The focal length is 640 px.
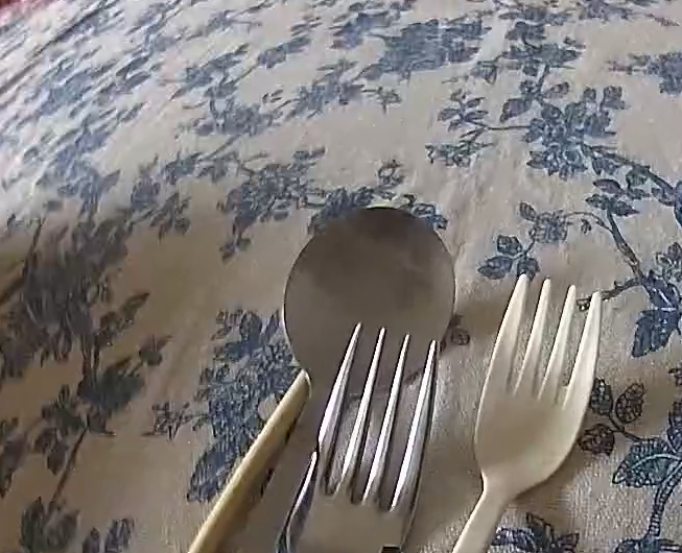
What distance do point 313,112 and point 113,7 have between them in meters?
0.353

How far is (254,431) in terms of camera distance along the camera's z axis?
15.9 centimetres

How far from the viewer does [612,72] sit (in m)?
0.251

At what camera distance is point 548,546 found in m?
0.119

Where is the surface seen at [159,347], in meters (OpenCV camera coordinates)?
(-0.055, 0.020, 0.189)

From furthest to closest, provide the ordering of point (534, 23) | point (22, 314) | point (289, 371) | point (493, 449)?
point (534, 23) → point (22, 314) → point (289, 371) → point (493, 449)

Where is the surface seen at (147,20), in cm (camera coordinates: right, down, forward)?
(-14.9, -19.5, 44.2)

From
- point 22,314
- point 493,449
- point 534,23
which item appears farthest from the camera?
point 534,23

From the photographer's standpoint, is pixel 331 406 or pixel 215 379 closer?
pixel 331 406

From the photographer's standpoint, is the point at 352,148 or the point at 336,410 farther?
the point at 352,148

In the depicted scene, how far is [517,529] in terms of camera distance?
0.124m

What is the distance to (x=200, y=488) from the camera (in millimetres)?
151

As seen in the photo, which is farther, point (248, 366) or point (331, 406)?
point (248, 366)

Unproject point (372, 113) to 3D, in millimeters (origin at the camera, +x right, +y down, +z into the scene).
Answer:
(11, -66, 256)

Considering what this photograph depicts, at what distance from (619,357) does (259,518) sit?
3.80 inches

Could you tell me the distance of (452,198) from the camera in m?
0.206

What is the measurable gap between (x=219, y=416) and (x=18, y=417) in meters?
0.076

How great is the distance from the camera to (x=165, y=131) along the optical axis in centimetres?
29.1

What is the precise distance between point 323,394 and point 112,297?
3.81 inches

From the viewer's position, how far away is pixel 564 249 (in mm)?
179

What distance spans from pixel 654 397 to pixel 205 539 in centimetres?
11.1

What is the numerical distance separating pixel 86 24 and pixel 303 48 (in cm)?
28.3

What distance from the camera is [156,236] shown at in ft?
0.756
